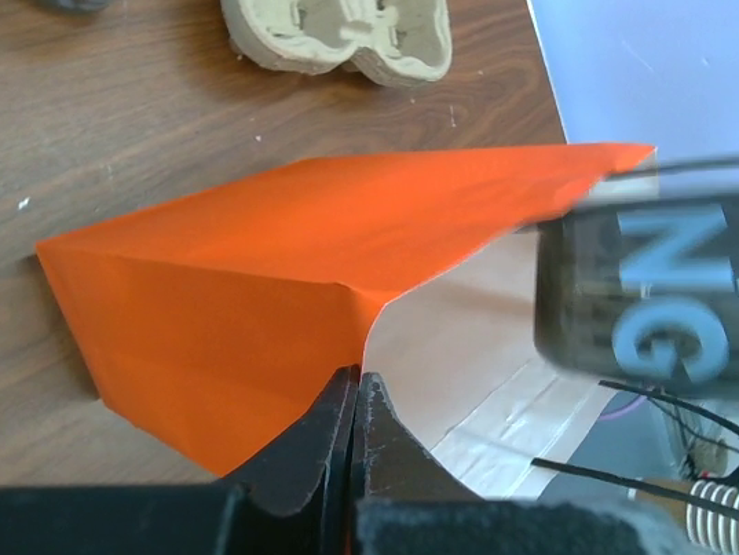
Which sits further from the lens, the spot at pixel (383, 22) or the spot at pixel (229, 347)?

The spot at pixel (383, 22)

What's the camera-distance offset of the spot at pixel (36, 251) beyond the spot at pixel (716, 227)?

Around 14.3 cm

So how far away from us is the spot at pixel (558, 19) in this picture?

Around 74.6 cm

Say the depth of the spot at pixel (586, 526).

Around 3.2 cm

For the log: distance between the spot at pixel (716, 227) and the spot at pixel (36, 251)?

Around 33.1 cm

